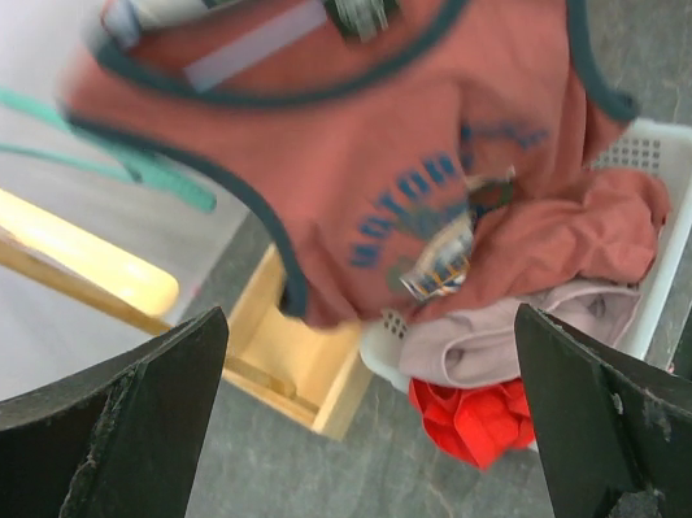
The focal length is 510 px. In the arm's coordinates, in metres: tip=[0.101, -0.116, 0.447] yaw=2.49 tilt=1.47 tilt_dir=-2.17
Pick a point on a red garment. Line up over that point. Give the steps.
Red garment: pixel (473, 423)
Spot straight below the gripper: (589, 501)
Offset right in the picture: about -0.063 m
Offset up in the picture: about 0.048 m
Picture right, in the arm's axes = (cos(yaw), sin(yaw)) = (cos(2.49), sin(2.49)) = (-0.795, 0.606)
Picture up, in the arm's axes = (-sin(yaw), cos(yaw)) = (-0.606, -0.795)
Move = offset right * picture right + offset up * picture up = -0.063 * (-0.795, 0.606) + 0.048 * (-0.606, -0.795) = (0.021, -0.076) m
Goal = tip + move = (0.101, -0.116) + (0.021, -0.076) = (0.122, -0.192) m
Length of the move = sqrt(0.021^2 + (-0.076)^2) = 0.079 m
Already lined up (within 0.02 m)? 0.079 >= 0.02, so no
